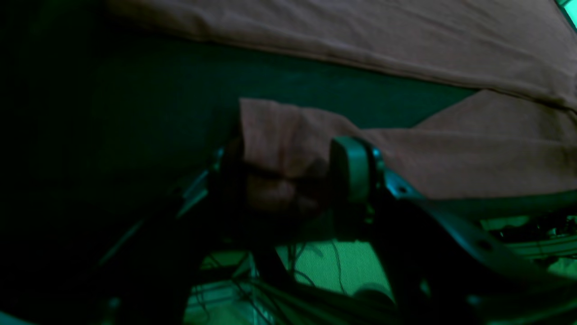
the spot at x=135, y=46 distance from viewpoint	0.126 m
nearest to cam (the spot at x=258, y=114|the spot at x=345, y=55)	the spot at x=258, y=114
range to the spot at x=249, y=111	0.120 m
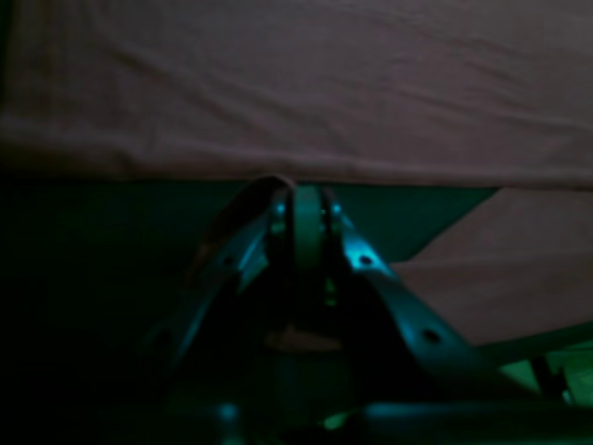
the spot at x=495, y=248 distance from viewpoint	0.204 m
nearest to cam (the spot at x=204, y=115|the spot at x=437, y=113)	the spot at x=204, y=115
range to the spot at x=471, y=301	0.181 m
